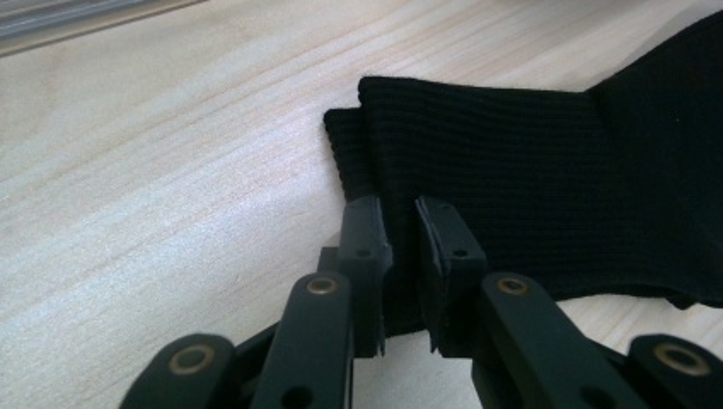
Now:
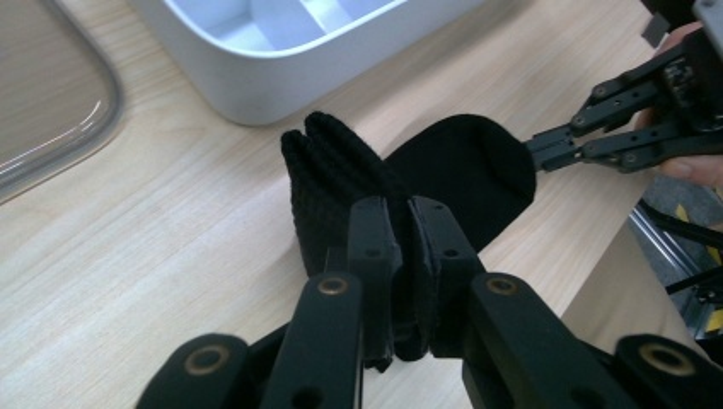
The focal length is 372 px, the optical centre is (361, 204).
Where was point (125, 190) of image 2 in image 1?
[338, 26]
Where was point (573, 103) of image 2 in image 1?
out of view
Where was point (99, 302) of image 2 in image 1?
[294, 164]
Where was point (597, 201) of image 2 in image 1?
out of view
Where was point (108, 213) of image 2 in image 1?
[315, 50]
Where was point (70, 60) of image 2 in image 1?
out of view
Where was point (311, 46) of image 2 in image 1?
out of view
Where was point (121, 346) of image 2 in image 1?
[317, 234]
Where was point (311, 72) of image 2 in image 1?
out of view
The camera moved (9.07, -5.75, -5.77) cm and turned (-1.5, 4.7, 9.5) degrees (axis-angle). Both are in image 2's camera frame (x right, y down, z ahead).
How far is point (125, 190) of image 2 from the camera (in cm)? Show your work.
Match in image 1: (338, 26)
Lens distortion: small
With the camera's turn undone = (338, 26) rotated by (1.5, -4.7, -9.5) degrees = (276, 21)
Disparity in y = 21 - 190 = -169 px
Pixels from centre = 21 - 204 = -183 px
Depth = (focal length * move down - pixels from centre * move ahead) / disparity = (372 * (-5.75) - (-183) * (-5.77)) / (-169) = (-2139 - 1055.91) / (-169) = -3194.91 / (-169) = 18.9 cm
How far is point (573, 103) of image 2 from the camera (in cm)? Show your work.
Match in image 1: out of view, so can't triangulate
Estimated depth ≈ 30.8 cm
